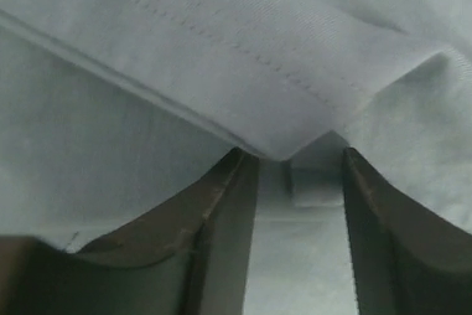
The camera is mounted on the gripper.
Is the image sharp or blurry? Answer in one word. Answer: Blurry
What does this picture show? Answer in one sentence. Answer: Dark gripper fingers are positioned at a folded edge of grey-blue fabric with a line of stitching.
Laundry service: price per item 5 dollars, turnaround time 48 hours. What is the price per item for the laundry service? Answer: The price is 5 dollars per item.
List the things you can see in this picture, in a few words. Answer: Grey-blue stitched fabric, dark gripper fingers
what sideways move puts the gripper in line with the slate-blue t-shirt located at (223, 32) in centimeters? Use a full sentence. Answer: For the fingers to line up with the slate-blue t-shirt located at (223, 32), the hand should shift 2.0 cm to the left.
